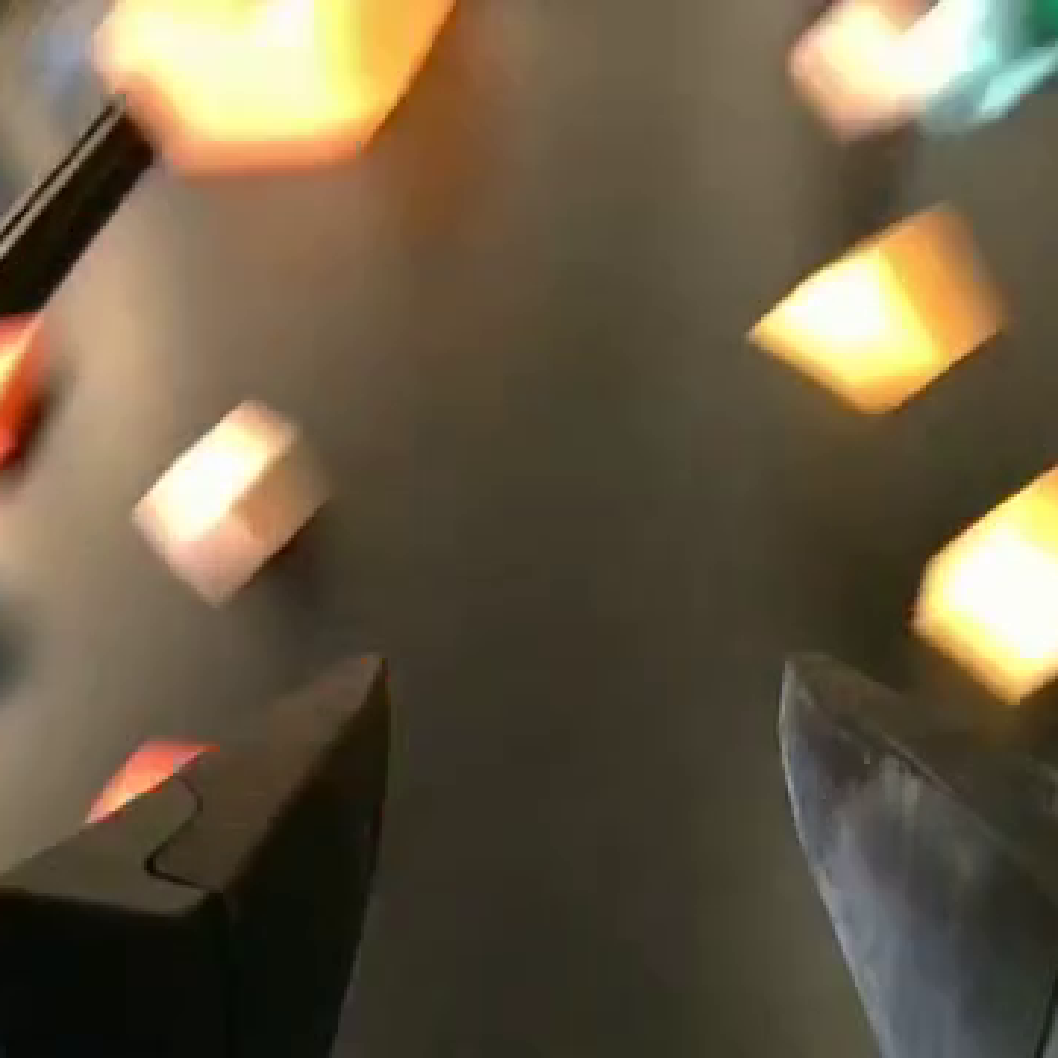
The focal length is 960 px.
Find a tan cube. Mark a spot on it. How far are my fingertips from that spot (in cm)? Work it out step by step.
Where the fingertips would meet: pixel (597, 704), depth ≈ 11.0 cm
Tan cube: pixel (891, 312), depth ≈ 28.6 cm
Ahead = object depth − fingertip depth = 28.6 − 11.0 = 17.6 cm
Right of the fingertips ≈ 10.5 cm
Down from the fingertips ≈ -8.7 cm
Distance = √(ahead² + right² + down²) = √(17.6² + 10.5² + (-8.7)²) = 22.3 cm
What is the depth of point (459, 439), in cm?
31.7
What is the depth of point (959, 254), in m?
0.319
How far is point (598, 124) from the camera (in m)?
0.417
